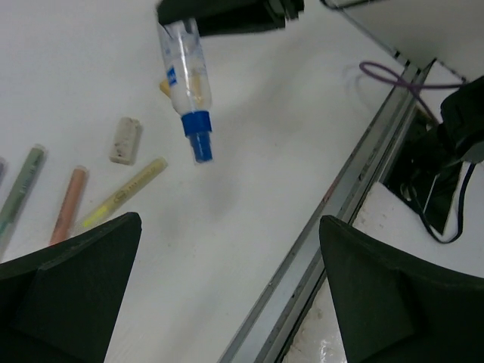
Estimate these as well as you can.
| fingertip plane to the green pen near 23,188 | 8.5 centimeters. |
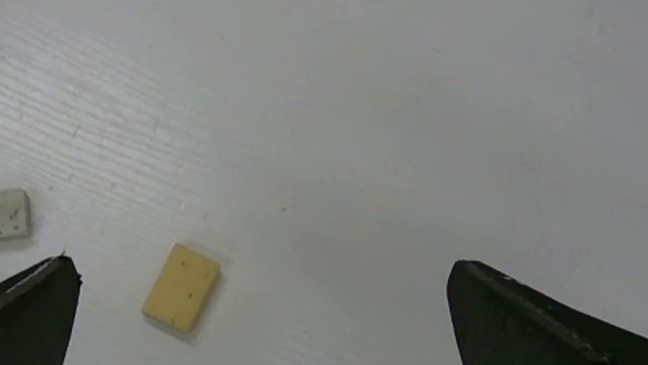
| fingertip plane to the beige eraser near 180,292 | 5.7 centimeters. |
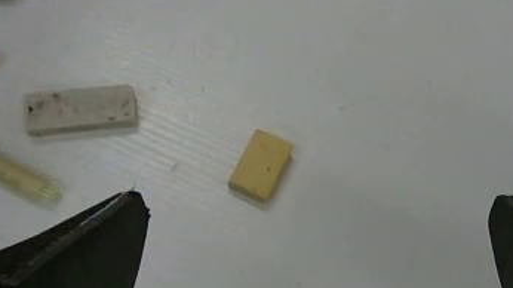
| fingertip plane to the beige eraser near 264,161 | 10.2 centimeters. |
